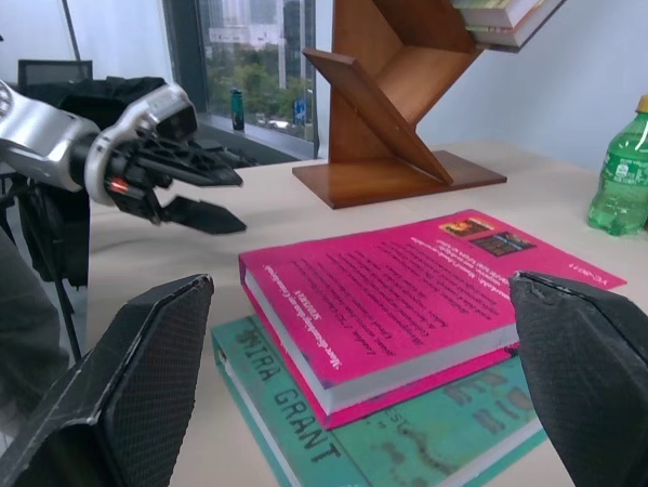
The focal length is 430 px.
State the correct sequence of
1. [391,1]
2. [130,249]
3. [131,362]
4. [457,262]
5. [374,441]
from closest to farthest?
[131,362] → [374,441] → [457,262] → [130,249] → [391,1]

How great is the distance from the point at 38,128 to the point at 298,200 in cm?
32.5

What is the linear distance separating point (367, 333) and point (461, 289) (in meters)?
0.085

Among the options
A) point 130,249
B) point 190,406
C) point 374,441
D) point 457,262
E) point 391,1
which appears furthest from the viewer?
point 391,1

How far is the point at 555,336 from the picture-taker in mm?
80

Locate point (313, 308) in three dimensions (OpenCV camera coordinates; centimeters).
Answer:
(-0.7, 4.2, 27.5)

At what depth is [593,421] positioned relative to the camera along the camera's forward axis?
0.069m

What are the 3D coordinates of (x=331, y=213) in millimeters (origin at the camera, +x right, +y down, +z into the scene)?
(10, -40, 565)

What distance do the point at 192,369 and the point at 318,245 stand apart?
27.7 cm

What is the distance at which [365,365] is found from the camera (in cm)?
22.8

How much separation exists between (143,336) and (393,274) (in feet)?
0.851

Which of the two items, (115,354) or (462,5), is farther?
(462,5)

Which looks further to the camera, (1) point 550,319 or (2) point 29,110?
(2) point 29,110

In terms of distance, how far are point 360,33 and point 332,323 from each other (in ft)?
1.831

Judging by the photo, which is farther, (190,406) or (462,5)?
(462,5)

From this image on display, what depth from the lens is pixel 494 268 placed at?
321 millimetres

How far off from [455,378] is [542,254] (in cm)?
14.4

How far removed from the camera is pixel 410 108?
0.598 meters

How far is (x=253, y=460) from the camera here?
24.7cm

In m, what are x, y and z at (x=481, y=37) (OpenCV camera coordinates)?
(0.199, -0.260, 0.533)

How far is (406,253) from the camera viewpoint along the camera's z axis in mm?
344

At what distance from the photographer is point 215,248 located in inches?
18.50

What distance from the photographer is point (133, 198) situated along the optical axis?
363mm
